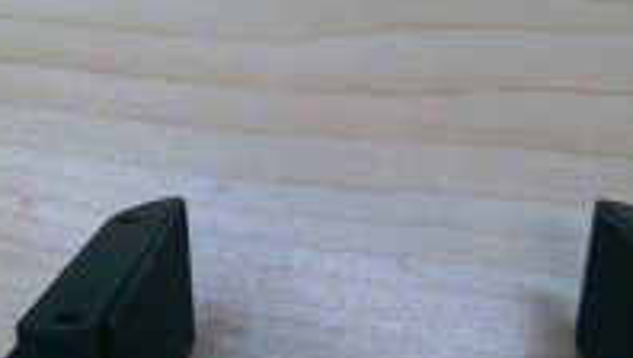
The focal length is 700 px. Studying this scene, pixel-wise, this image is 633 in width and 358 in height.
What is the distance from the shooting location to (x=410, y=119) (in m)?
0.126

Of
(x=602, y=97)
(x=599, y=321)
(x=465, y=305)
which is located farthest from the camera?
(x=602, y=97)

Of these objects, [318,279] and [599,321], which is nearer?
[599,321]

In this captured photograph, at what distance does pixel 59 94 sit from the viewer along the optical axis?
0.429ft

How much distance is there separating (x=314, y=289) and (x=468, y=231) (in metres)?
0.027

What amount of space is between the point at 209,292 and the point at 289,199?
2.1 centimetres

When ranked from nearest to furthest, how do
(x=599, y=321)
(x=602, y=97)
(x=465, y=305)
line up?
(x=599, y=321) → (x=465, y=305) → (x=602, y=97)

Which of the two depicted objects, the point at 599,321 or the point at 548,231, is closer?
the point at 599,321

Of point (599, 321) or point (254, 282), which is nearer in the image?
point (599, 321)

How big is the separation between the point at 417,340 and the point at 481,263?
0.055 ft

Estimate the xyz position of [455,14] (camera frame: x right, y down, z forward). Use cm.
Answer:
(2.8, -3.3, 14.0)

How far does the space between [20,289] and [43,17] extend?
6.0cm

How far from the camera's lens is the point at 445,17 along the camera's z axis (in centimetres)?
14.0

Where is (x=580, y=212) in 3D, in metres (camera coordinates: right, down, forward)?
(0.044, 0.006, 0.115)

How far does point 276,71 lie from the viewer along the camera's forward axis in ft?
0.435

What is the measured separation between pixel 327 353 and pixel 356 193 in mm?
29

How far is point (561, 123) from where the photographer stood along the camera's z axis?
0.125 metres

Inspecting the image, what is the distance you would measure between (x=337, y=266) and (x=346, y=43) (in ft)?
0.158

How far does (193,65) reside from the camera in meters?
0.134

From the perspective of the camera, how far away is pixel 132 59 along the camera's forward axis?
0.135 metres

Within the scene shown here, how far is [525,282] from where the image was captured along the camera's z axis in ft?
0.353

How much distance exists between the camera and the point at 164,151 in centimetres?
12.3

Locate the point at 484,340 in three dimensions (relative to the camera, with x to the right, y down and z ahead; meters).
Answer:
(0.025, 0.024, 0.103)
